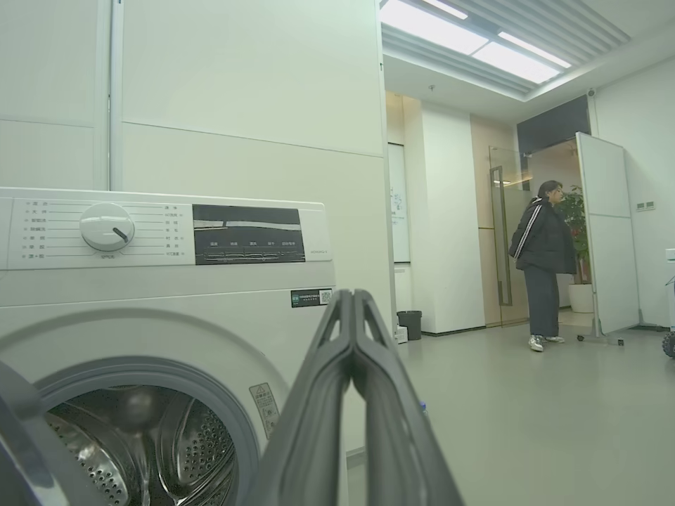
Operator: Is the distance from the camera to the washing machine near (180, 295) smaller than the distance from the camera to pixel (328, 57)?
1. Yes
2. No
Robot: 1
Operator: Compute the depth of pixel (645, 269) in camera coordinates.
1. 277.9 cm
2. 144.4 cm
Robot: 1
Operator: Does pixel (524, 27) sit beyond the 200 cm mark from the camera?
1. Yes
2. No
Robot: 1
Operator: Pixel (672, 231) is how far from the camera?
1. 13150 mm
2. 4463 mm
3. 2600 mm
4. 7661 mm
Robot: 3
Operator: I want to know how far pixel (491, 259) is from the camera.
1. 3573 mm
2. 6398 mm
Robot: 1
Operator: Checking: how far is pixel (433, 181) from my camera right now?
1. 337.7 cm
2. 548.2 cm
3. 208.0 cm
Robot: 1
